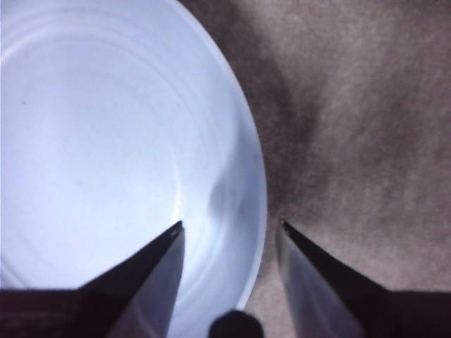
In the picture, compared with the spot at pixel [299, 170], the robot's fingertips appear lower.
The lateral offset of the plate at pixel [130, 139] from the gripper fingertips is 49 mm to the left.
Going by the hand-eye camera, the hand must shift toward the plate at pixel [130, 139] up.
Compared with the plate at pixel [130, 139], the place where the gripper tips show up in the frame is lower.
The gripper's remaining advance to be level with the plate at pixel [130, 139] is 42 mm.
